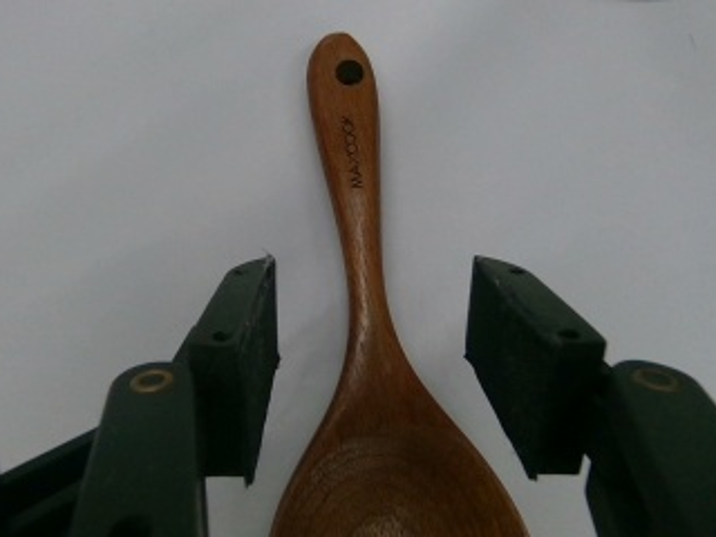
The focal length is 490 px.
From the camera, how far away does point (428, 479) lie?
0.136 metres

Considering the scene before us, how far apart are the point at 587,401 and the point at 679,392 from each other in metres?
0.012

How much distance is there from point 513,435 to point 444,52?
14.0 centimetres

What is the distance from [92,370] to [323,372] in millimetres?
72

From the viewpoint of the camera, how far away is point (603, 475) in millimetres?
70

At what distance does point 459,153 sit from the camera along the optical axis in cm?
16.9

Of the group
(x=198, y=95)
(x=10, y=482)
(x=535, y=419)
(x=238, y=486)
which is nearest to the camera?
(x=10, y=482)

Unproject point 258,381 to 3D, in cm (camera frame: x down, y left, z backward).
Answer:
(2.0, 1.8, -8.4)

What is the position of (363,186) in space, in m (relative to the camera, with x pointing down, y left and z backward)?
(-0.026, -0.001, -0.153)

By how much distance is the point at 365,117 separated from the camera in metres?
0.157

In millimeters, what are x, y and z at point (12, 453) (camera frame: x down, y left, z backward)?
(56, 105, -139)

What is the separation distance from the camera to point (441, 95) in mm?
173

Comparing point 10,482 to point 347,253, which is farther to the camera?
point 347,253

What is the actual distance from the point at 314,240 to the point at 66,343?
0.086 metres

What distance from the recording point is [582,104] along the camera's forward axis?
0.176 meters

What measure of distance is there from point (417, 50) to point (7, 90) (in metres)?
0.148

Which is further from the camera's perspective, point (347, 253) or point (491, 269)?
point (347, 253)

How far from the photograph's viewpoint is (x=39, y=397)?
0.143 metres

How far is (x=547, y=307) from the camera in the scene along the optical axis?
0.083 metres

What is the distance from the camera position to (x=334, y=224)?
160mm

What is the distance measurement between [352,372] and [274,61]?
0.113m

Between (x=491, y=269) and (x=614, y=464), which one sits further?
(x=491, y=269)

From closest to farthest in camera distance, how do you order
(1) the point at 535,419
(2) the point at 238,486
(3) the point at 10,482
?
(3) the point at 10,482, (1) the point at 535,419, (2) the point at 238,486
